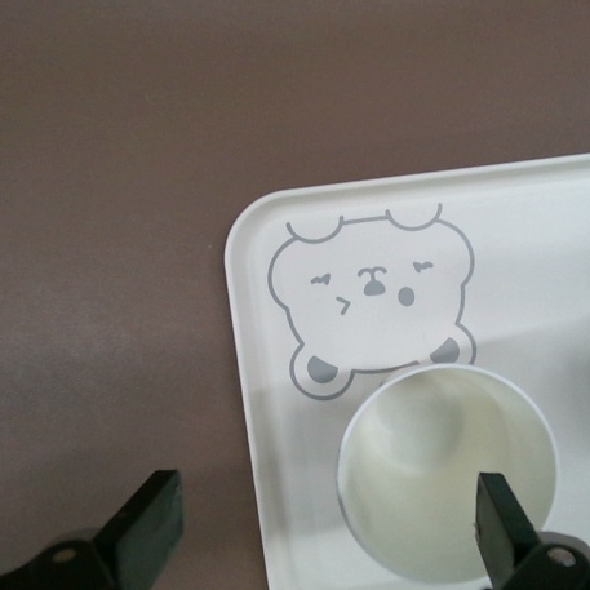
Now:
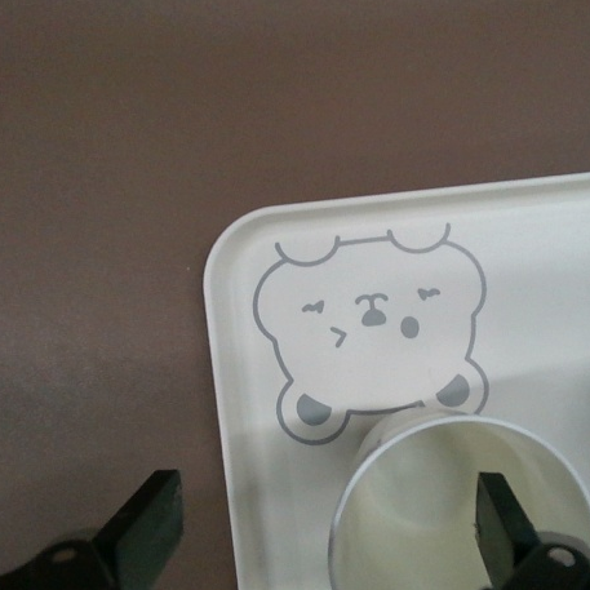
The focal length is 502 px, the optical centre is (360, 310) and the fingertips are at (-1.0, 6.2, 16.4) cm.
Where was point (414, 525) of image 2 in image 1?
[414, 469]
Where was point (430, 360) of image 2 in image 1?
[424, 325]
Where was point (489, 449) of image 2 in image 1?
[477, 405]
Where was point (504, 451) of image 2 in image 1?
[489, 404]
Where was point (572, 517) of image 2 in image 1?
[547, 462]
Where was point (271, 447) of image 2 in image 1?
[285, 402]
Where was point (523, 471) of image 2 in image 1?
[504, 422]
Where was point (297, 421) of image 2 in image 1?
[308, 379]
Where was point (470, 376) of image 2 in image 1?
[460, 339]
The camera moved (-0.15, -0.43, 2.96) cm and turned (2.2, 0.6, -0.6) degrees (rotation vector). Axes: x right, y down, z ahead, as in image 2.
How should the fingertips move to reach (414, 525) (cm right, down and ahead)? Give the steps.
In image 1: (414, 469)
Lens distortion: small
Without the rotation = (414, 469) rotated by (-2.2, -0.6, 0.6) degrees = (408, 491)
Parallax in y = 491 - 525 = -34 px
Pixels from centre = 491 - 310 = 181 px
Depth = (focal length * move down - pixels from centre * move ahead) / parallax = (502 * (-0.43) - 181 * 2.96) / (-34) = (-215.86 - 535.76) / (-34) = -751.62 / (-34) = 22.1 cm
Right of the camera = (x - centre x) * depth / focal length = (414 - 360) * 22.1 / 502 = 2.4 cm
Down from the camera = (y - centre y) * depth / focal length = (525 - 310) * 22.1 / 502 = 9.5 cm
Offset = (right, down, depth) - fingertips = (2.4, 9.5, 22.1) - (-1.0, 6.2, 16.4) = (3.4, 3.3, 5.7) cm
Between the fingers? no
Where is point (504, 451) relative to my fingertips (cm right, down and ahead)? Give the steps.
In image 1: (489, 404)
Lens distortion: small
Without the rotation = (489, 404) rotated by (-2.2, -0.6, 0.6) degrees = (483, 425)
Parallax in y = 425 - 451 = -26 px
Pixels from centre = 425 - 310 = 115 px
Depth = (focal length * move down - pixels from centre * move ahead) / parallax = (502 * (-0.43) - 115 * 2.96) / (-26) = (-215.86 - 340.4) / (-26) = -556.26 / (-26) = 21.4 cm
Right of the camera = (x - centre x) * depth / focal length = (504 - 360) * 21.4 / 502 = 6.1 cm
Down from the camera = (y - centre y) * depth / focal length = (451 - 310) * 21.4 / 502 = 6.0 cm
Offset = (right, down, depth) - fingertips = (6.1, 6.0, 21.4) - (-1.0, 6.2, 16.4) = (7.1, -0.2, 5.0) cm
Between the fingers? no
